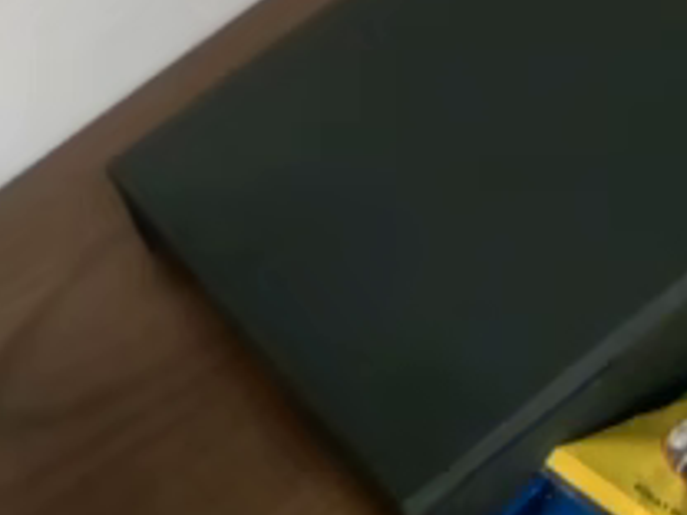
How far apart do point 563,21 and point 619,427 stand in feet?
0.49

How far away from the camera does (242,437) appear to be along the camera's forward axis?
42.7 cm

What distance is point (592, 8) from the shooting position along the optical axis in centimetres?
41.1

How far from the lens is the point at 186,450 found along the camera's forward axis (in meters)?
0.43

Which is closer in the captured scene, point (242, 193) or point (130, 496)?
point (242, 193)

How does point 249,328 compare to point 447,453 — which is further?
point 249,328

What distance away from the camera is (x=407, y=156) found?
15.28 inches

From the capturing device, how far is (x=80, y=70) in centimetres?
54.0

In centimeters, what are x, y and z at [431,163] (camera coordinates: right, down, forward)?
(2.9, -3.3, 38.5)

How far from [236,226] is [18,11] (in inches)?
7.63

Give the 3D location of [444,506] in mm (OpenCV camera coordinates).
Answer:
(28, 73, 324)

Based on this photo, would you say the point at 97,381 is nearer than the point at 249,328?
No

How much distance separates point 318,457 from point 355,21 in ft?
0.56

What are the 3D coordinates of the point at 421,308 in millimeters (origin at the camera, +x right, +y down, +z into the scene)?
(24, 16, 355)

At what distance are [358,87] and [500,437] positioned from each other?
14.7 centimetres

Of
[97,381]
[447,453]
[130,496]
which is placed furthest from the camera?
[97,381]

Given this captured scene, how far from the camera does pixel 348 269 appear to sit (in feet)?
1.20

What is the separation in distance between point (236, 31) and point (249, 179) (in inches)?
7.06

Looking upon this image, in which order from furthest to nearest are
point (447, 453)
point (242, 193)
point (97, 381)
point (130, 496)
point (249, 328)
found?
point (97, 381) > point (130, 496) > point (242, 193) > point (249, 328) > point (447, 453)

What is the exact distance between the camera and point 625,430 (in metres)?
0.36

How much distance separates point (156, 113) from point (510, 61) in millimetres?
193

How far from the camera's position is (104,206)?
495 millimetres

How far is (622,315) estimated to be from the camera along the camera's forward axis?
13.58 inches
